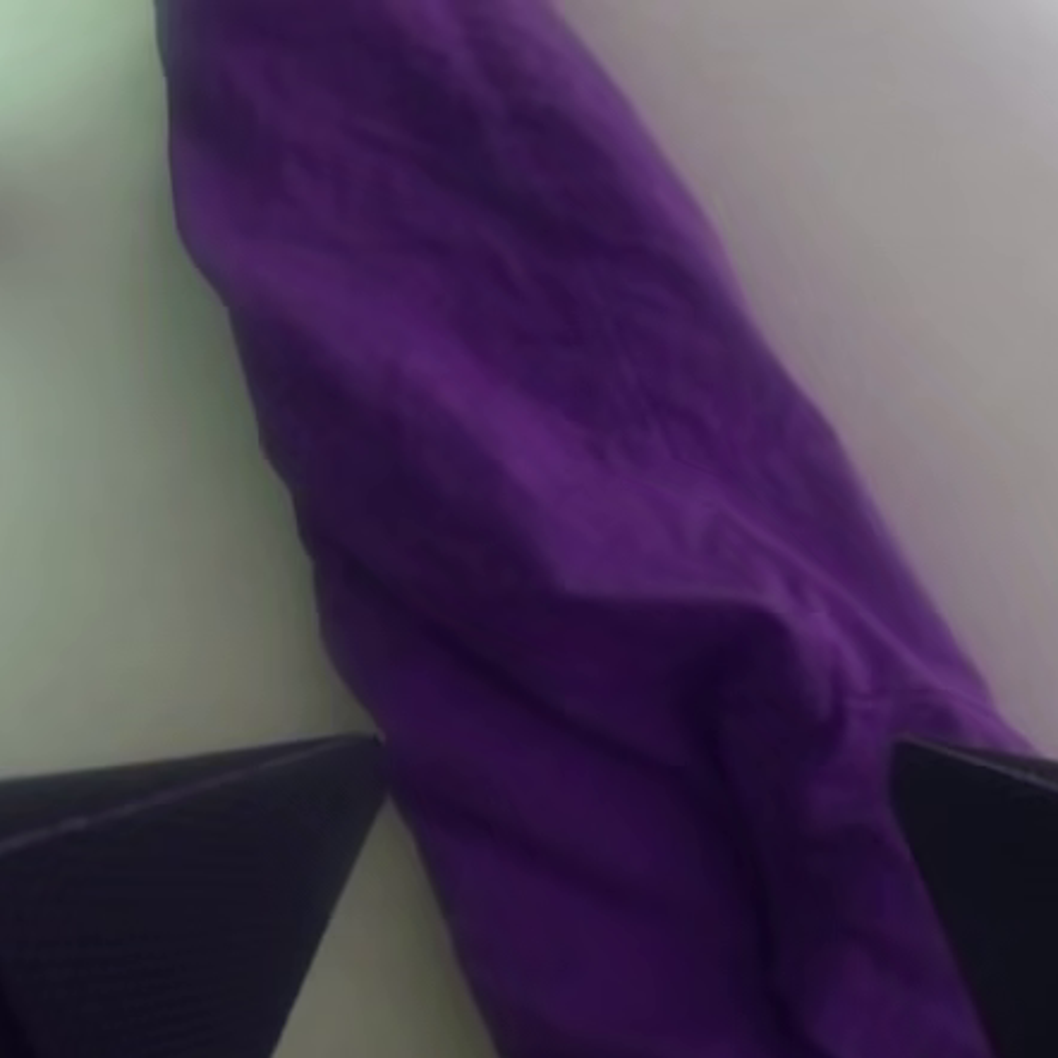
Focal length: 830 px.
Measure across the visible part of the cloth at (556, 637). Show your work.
Actual size ≈ 13.7 cm
Edges: (375, 714), (869, 506)
Size in pixels = sqrt((869 - 375)^2 + (714 - 506)^2) = 536 px
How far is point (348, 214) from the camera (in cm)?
22.7
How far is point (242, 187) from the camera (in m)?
0.226
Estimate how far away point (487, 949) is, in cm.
18.0
